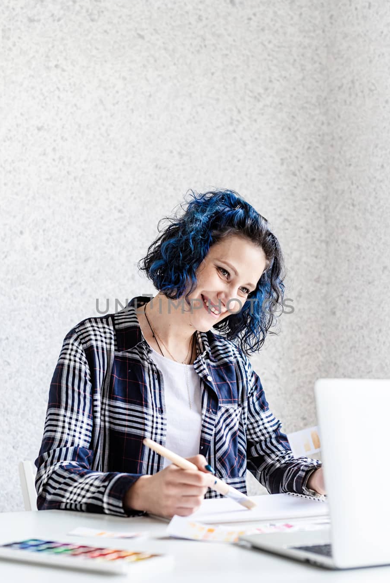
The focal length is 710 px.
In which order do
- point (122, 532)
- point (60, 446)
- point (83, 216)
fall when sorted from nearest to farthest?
point (122, 532), point (60, 446), point (83, 216)

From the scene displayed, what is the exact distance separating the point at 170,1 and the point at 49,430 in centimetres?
159

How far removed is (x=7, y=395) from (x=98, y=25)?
3.80ft

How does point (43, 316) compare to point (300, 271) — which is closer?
point (43, 316)

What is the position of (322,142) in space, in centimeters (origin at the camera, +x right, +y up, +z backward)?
(45, 53, -255)

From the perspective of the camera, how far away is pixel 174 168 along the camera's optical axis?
2.32m

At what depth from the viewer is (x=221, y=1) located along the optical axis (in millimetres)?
2422

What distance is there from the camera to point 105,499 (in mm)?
1119

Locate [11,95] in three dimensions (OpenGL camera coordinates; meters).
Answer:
(-0.53, 0.57, -2.08)

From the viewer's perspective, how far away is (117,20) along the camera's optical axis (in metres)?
2.25

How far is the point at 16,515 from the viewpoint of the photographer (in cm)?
115

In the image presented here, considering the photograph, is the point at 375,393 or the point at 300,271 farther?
the point at 300,271

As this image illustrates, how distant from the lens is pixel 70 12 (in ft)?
7.13

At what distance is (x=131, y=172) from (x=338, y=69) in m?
0.83

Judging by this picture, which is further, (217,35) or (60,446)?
(217,35)

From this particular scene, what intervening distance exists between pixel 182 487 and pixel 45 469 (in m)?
0.34

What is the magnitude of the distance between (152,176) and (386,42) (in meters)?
0.84

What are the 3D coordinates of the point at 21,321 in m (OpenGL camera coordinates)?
(-0.50, -0.09, -2.07)

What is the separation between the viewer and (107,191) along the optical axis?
221cm

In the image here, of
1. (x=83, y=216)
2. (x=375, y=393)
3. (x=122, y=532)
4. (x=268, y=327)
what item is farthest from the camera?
(x=83, y=216)

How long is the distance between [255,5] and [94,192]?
0.90 meters

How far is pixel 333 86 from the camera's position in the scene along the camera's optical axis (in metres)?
2.51

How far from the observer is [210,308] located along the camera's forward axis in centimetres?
157
